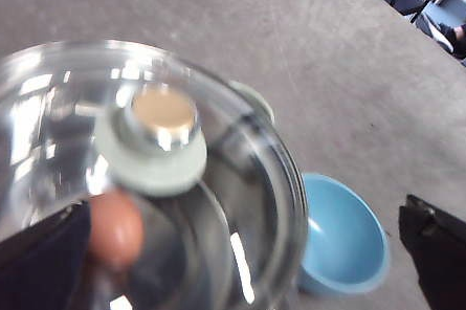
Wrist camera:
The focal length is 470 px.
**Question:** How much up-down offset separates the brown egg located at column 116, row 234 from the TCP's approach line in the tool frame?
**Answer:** Down by 116 mm

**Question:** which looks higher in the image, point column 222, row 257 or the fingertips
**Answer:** The fingertips

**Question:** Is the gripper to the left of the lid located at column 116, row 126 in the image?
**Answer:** No

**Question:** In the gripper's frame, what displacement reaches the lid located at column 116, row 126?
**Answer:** Left by 78 mm, then down by 34 mm, then forward by 152 mm

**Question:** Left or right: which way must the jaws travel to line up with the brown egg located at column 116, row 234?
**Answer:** Left

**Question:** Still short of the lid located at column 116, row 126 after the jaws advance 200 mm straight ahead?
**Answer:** No

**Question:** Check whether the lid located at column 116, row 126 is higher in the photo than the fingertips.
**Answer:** Yes

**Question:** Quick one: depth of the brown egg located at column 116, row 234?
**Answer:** Around 324 mm

